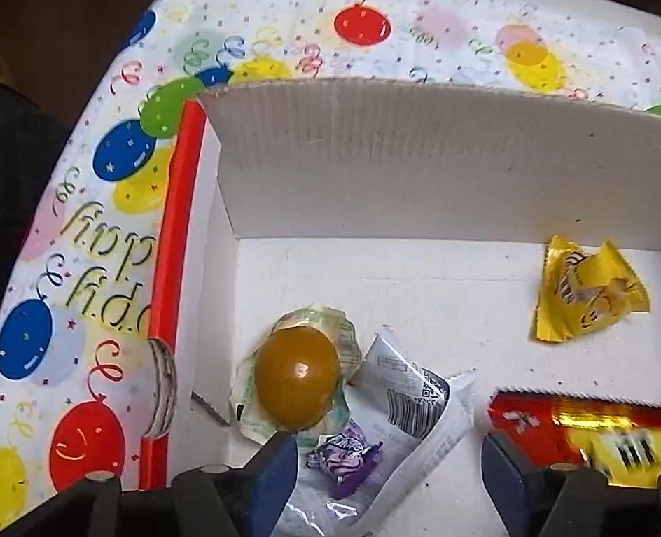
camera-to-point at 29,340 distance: 24.9 cm
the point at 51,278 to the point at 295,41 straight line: 22.0 cm
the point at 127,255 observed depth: 27.0 cm
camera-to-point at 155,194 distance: 28.6 cm
